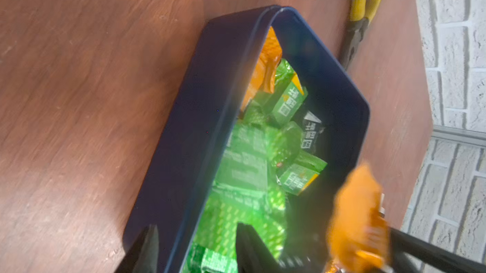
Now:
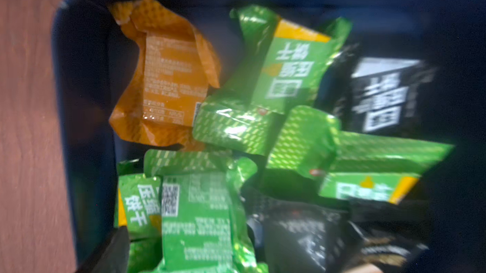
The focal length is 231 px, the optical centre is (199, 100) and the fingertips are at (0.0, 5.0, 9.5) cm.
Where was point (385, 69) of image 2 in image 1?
[312, 119]
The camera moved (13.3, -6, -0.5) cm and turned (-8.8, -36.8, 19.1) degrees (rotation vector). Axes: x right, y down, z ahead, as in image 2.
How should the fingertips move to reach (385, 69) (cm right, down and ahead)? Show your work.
In image 1: (312, 119)
Lens distortion: small
Corrected for the turn = (312, 119) rotated by (8.8, 36.8, -19.1) degrees = (644, -35)
Disparity in x = 644 − 385 = 259 px
Pixels from centre = 644 − 199 = 445 px
Depth = (focal length × move right − pixels from centre × move ahead) ÷ disparity = (231 × 13.3 − 445 × (-0.5)) ÷ 259 = (3072.3 − (-222.5)) ÷ 259 = 3294.8 ÷ 259 = 12.7 cm
Right of the camera = (x − centre x) × depth ÷ focal length = (385 − 199) × 12.7 ÷ 231 = 10.2 cm
Down from the camera = (y − centre y) × depth ÷ focal length = (69 − 100) × 12.7 ÷ 231 = -1.7 cm
From the fingertips = (right, down, depth) − fingertips = (10.2, -1.7, 12.7) − (0.0, 5.0, 9.5) = (10.2, -6.7, 3.2) cm
Would closing now pinch that exact spot? no
